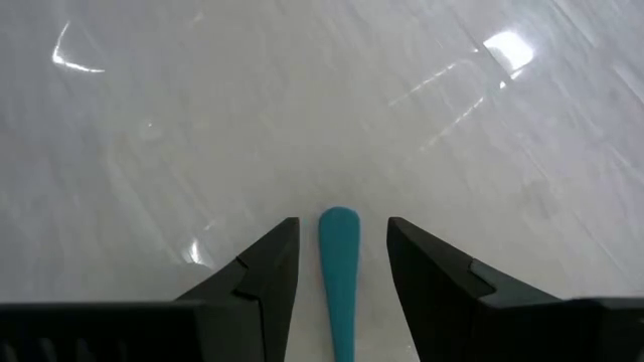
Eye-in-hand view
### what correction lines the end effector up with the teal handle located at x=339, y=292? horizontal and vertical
Left 0.3 cm and down 3.5 cm.

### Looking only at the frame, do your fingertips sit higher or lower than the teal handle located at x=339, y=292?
Higher.

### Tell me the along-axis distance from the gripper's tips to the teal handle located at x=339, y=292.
1.4 cm.

